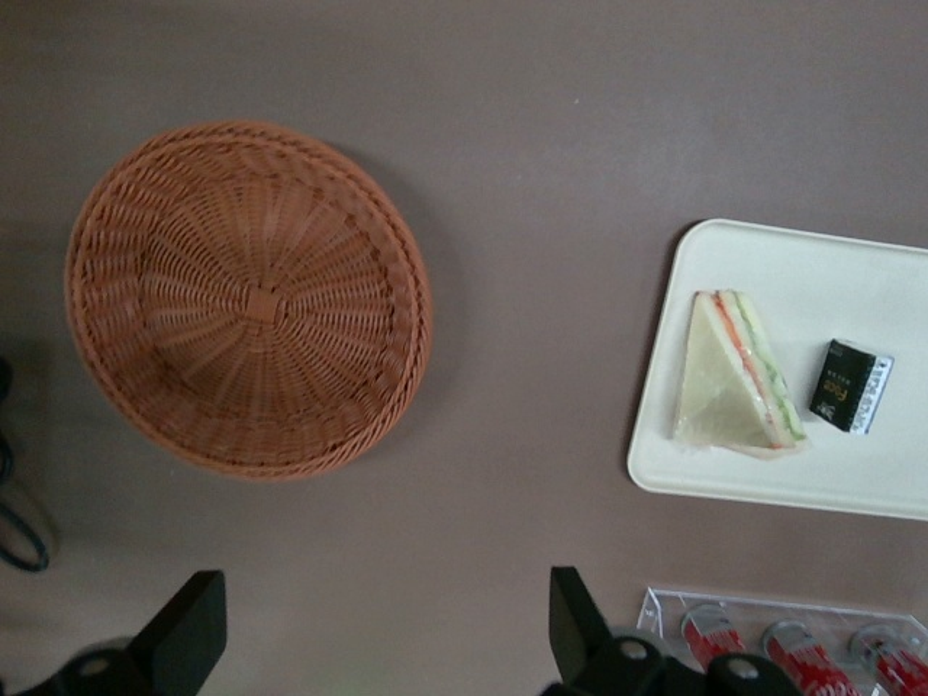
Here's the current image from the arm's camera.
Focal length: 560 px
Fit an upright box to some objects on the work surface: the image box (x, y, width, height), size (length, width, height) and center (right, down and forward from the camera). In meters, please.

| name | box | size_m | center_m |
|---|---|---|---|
| brown wicker basket | [65, 122, 367, 358] | [0.280, 0.280, 0.057] | [-0.171, -0.034, 0.476] |

